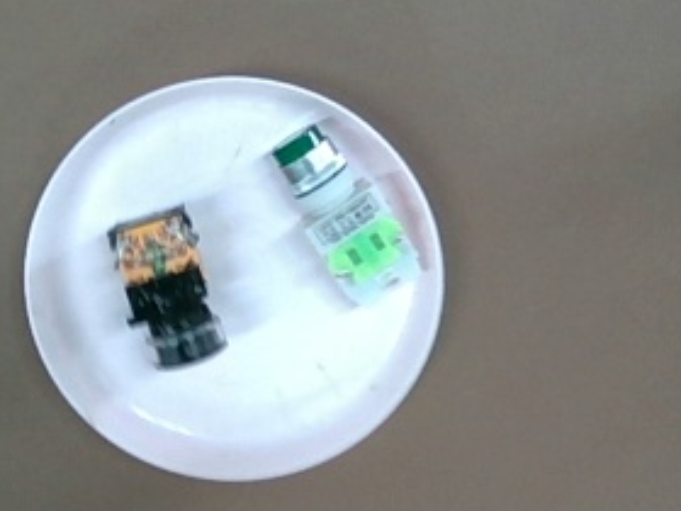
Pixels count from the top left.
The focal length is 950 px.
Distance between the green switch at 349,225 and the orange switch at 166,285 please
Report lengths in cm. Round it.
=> 8 cm.
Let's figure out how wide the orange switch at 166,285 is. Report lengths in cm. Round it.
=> 3 cm.
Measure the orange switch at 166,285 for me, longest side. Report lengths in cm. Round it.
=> 7 cm.
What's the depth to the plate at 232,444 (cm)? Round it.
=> 45 cm.
